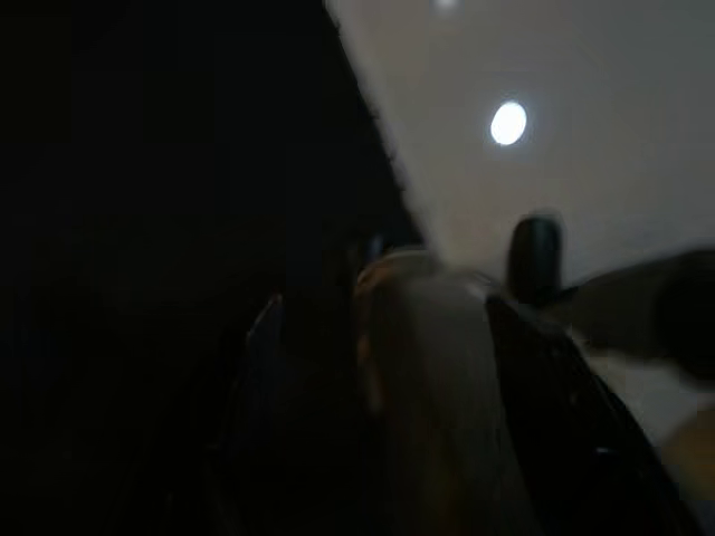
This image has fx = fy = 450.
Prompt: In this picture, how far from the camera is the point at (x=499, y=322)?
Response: 4.1 inches

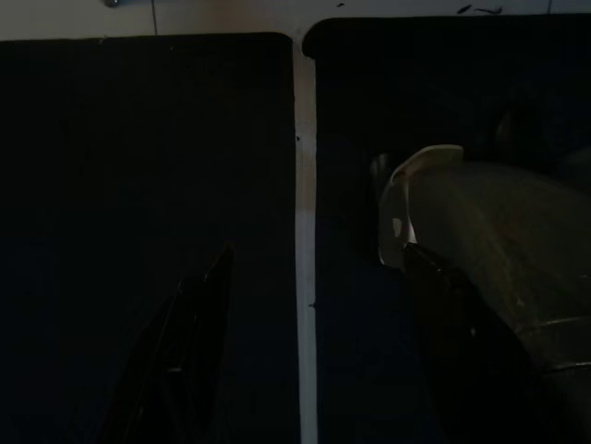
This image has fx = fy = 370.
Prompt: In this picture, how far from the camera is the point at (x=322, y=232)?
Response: 17.6 inches

